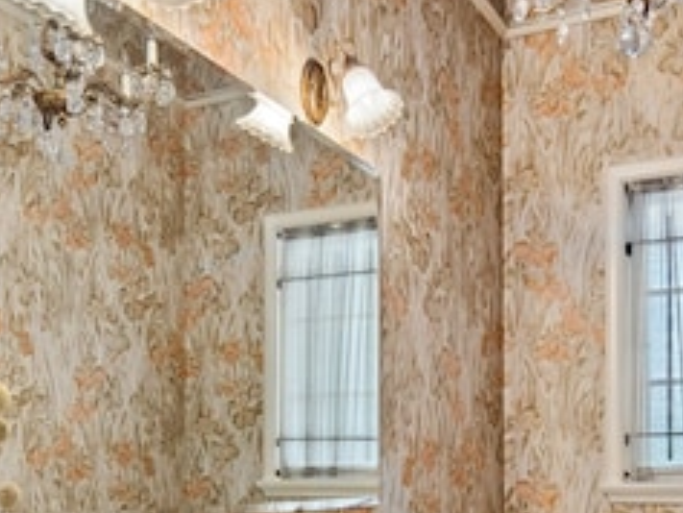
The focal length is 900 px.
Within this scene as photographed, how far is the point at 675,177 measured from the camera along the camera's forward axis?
10.9 ft

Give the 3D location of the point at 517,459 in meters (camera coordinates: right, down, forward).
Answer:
(0.69, 0.80, 3.42)

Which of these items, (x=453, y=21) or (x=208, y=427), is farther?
(x=453, y=21)

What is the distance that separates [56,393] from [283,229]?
2.75ft

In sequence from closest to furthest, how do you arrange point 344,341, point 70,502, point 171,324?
point 70,502, point 171,324, point 344,341

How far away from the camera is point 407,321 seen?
2.81 meters

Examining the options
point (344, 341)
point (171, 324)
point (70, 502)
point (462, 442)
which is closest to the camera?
point (70, 502)

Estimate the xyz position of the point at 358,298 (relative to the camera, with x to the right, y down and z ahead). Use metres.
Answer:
(0.05, 0.12, 2.51)

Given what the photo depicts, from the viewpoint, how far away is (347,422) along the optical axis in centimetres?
240

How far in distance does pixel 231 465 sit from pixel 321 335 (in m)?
0.50

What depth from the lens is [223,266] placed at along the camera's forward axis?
1978mm

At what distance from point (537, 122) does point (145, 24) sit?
213 cm

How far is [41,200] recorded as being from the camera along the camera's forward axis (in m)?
1.57

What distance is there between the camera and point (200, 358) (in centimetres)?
187

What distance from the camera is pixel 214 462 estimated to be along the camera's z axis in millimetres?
1878

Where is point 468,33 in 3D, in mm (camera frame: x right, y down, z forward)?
(469, -793, 3441)

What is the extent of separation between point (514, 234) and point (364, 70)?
1.24 metres

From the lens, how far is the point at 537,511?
3.34 m

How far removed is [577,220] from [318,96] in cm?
145

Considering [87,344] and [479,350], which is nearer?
[87,344]

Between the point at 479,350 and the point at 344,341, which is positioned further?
the point at 479,350

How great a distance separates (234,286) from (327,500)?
646 mm

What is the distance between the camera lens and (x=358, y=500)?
7.85ft
